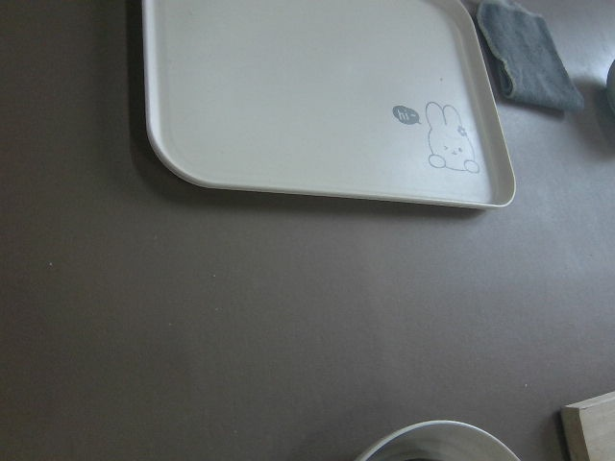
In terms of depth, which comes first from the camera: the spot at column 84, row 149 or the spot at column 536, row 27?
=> spot at column 84, row 149
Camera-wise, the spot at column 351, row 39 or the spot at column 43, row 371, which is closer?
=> spot at column 43, row 371
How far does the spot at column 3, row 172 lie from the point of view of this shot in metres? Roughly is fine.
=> 0.21
